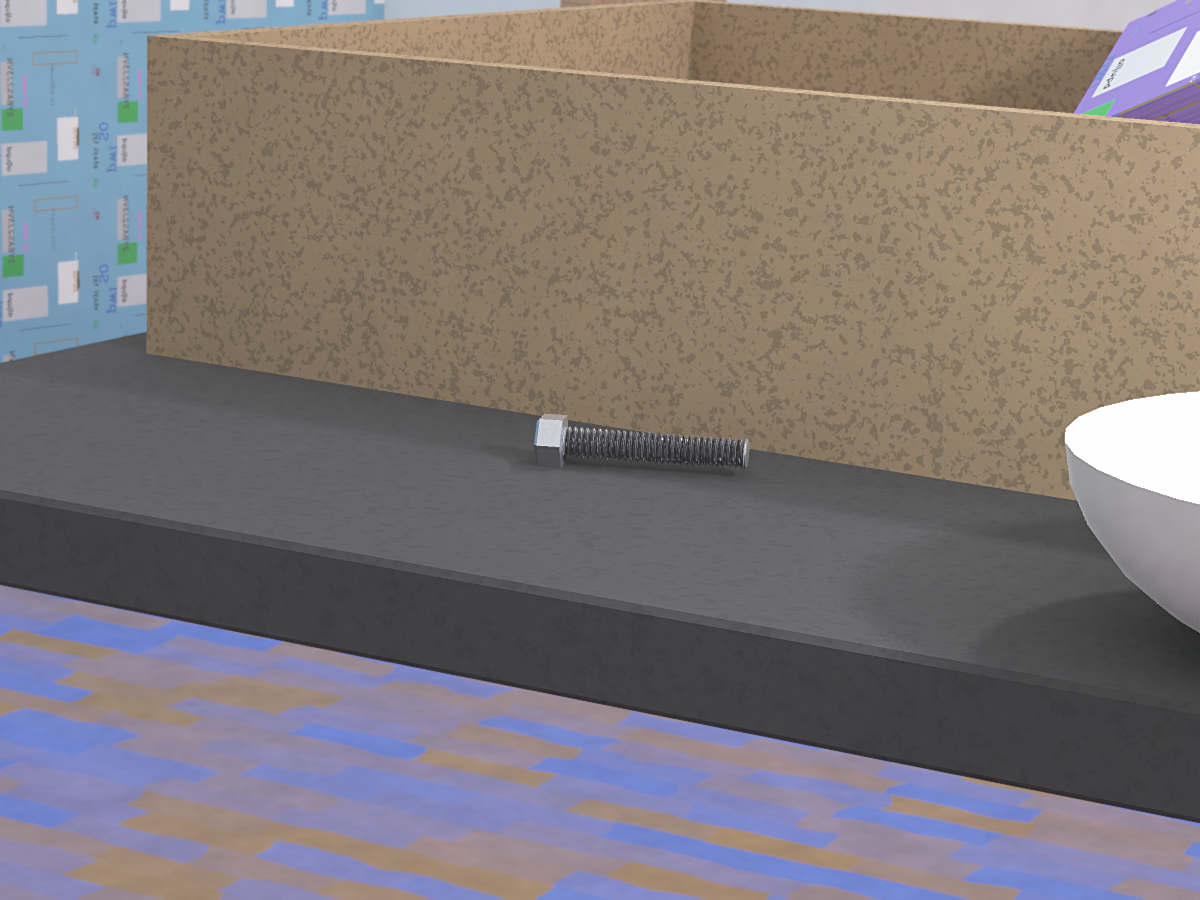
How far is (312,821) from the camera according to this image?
2.893 metres

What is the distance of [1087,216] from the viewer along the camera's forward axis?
3.015ft

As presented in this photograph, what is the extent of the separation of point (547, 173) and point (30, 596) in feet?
9.013

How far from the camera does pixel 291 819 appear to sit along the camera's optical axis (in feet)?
9.502

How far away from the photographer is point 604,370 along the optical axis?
1.021m

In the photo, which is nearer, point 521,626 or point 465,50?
point 521,626

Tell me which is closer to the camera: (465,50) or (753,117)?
(753,117)

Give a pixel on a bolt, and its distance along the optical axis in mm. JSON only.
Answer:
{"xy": [631, 446], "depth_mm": 953}

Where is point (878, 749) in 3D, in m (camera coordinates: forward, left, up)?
(0.765, -0.072, -0.077)

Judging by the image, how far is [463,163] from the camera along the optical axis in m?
1.038

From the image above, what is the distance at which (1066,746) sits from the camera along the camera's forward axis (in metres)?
0.739

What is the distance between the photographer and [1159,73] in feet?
3.643

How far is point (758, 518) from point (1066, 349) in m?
0.116

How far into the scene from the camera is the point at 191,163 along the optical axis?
3.616 ft

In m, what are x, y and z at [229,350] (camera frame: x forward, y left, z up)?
(1.107, 0.138, 0.037)

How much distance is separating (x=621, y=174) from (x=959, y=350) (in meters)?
0.136

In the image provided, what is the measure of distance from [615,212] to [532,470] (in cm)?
10.8

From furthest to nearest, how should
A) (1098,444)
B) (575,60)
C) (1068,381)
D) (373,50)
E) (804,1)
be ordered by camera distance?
(804,1)
(575,60)
(373,50)
(1068,381)
(1098,444)
